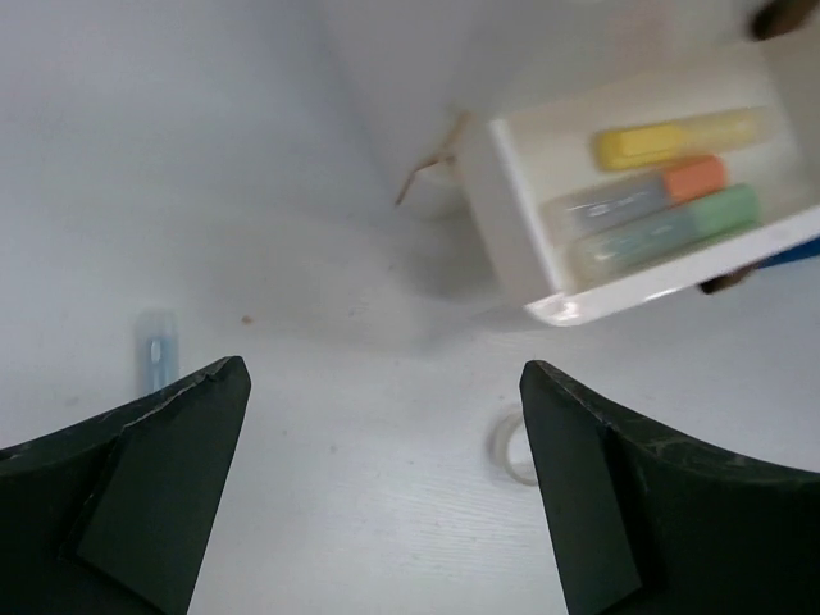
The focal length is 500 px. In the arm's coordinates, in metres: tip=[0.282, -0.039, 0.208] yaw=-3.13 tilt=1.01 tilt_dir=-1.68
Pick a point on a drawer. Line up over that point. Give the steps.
Drawer: pixel (747, 76)
Where the gripper would land: (337, 370)
Error right in the picture: about 0.243 m
Error up in the picture: about 0.181 m
Picture right, in the arm's axes = (cos(yaw), sin(yaw)) = (cos(-3.13), sin(-3.13)) = (-1.000, -0.012)
Picture up, in the arm's axes = (-sin(yaw), cos(yaw)) = (0.012, -1.000)
Move = error right * picture right + error up * picture up = 0.243 * (-1.000, -0.012) + 0.181 * (0.012, -1.000) = (-0.241, -0.184) m
Goal = tip + move = (0.282, -0.039) + (-0.241, -0.184) = (0.041, -0.223) m
Distance to move = sqrt((-0.241)^2 + (-0.184)^2) = 0.303 m
Lined up to begin with (within 0.02 m)? 0.303 >= 0.02, so no
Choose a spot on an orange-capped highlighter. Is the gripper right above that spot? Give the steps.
Orange-capped highlighter: pixel (596, 210)
Where the gripper would land: (337, 370)
Error right in the picture: about 0.137 m
Error up in the picture: about 0.089 m
Picture right, in the arm's axes = (cos(yaw), sin(yaw)) = (cos(-3.13), sin(-3.13)) = (-1.000, -0.012)
Picture up, in the arm's axes = (-sin(yaw), cos(yaw)) = (0.012, -1.000)
Move = error right * picture right + error up * picture up = 0.137 * (-1.000, -0.012) + 0.089 * (0.012, -1.000) = (-0.136, -0.091) m
Goal = tip + move = (0.282, -0.039) + (-0.136, -0.091) = (0.146, -0.130) m
Distance to move = sqrt((-0.136)^2 + (-0.091)^2) = 0.164 m
Lined up (within 0.02 m)? 0.164 >= 0.02, so no
